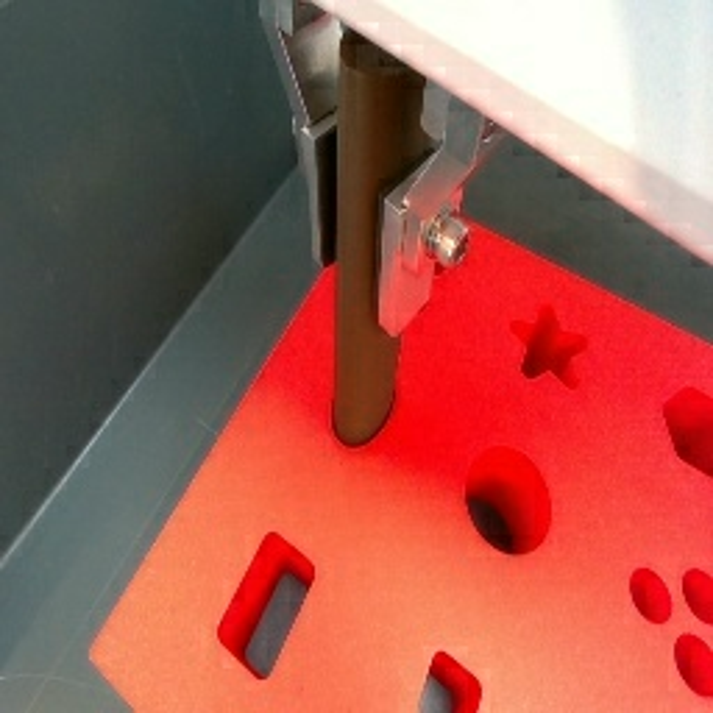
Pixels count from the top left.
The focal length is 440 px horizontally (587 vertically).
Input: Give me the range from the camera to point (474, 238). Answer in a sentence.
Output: Along the camera's viewing axis, point (474, 238) is 0.242 metres out.
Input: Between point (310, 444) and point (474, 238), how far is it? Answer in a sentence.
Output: The 3D distance between point (474, 238) and point (310, 444) comes to 0.128 metres.
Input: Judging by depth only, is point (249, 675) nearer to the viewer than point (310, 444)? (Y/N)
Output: Y
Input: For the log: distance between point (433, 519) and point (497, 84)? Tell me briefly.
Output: Straight-line distance, point (433, 519) to point (497, 84): 0.135 metres.
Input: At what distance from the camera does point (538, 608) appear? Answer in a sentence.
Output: As far as I can tell, point (538, 608) is 0.162 metres from the camera.
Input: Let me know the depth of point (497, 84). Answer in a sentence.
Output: The photo places point (497, 84) at a depth of 0.070 metres.
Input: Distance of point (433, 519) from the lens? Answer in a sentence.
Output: Point (433, 519) sits 0.176 metres from the camera.
